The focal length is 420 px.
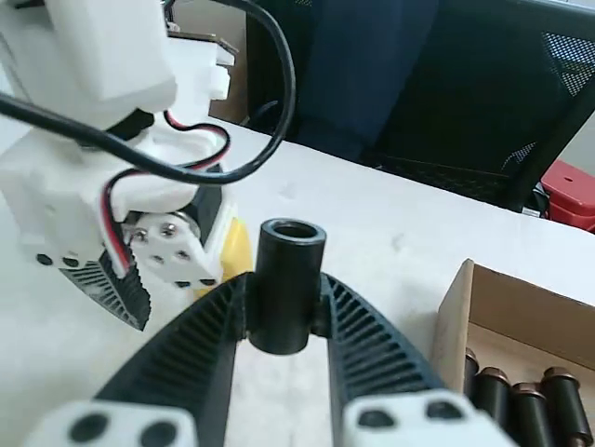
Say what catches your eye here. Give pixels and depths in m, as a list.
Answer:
- upright black sleeve [284, 285]: 0.115 m

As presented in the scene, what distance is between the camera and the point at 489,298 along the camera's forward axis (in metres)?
0.283

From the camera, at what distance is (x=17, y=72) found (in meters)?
0.116

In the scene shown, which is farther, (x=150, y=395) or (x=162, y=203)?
(x=162, y=203)

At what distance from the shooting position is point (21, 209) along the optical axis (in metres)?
0.140

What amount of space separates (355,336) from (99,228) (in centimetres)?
9.2

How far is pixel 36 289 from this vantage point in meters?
0.259

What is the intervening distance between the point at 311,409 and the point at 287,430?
0.71 inches

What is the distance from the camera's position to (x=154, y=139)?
143 mm

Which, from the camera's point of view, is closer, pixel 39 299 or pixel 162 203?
pixel 162 203

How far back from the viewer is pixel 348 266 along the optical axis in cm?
33.1

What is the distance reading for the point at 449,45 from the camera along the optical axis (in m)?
0.480

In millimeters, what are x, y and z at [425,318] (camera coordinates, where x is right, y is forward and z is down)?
(86, 301, 67)

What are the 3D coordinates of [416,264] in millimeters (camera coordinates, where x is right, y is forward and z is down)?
(92, 349, 34)

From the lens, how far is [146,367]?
88mm

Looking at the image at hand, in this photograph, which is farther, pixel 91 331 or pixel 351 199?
pixel 351 199
